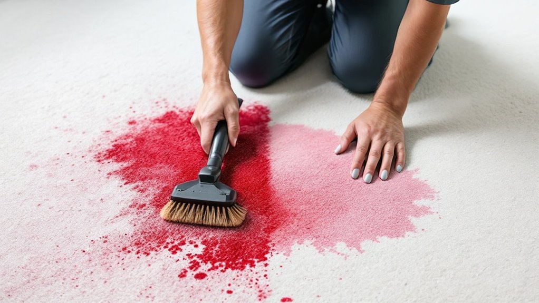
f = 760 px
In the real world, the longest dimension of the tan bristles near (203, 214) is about 16 cm.
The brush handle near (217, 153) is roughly 3 cm across.
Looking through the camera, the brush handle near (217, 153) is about 147 cm away.
